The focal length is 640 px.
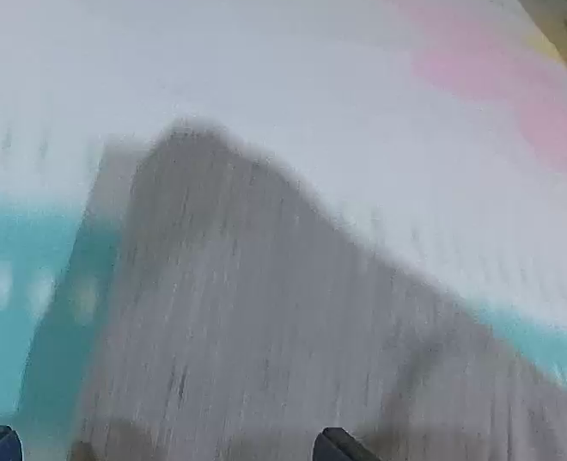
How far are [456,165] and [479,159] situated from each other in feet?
0.114

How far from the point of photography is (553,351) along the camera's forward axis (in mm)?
371

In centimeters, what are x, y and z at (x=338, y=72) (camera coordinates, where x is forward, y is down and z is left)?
(43.3, -10.8, -4.0)

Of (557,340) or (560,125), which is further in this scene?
(560,125)

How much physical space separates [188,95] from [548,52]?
0.553m

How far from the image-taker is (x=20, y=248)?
0.232m

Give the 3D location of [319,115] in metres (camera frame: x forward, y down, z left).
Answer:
(0.389, -0.070, -0.023)

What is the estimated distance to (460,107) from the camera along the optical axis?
0.498 meters

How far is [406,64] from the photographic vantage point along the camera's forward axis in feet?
1.621

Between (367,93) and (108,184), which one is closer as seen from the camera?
(108,184)

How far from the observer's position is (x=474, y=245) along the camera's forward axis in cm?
39.0

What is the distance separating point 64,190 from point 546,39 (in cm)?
69.6

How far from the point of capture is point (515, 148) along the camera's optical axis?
19.87 inches

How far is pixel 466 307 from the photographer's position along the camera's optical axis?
348 millimetres

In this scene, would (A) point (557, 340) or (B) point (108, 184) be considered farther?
(A) point (557, 340)

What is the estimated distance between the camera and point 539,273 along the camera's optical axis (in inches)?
16.24

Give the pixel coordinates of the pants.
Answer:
(264, 371)

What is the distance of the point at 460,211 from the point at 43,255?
0.883ft
